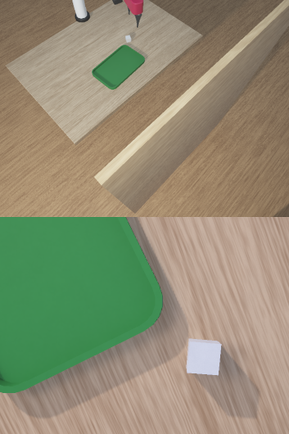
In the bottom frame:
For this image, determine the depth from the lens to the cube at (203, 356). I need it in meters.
Roughly 0.257 meters
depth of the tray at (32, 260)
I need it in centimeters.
Roughly 29.0 centimeters
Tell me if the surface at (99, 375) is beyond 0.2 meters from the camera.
Yes
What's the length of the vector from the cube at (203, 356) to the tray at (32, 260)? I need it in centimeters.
Roughly 16.5 centimeters
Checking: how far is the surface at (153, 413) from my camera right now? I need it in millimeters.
Roughly 290 millimeters
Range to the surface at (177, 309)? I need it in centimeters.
Roughly 28.3 centimeters
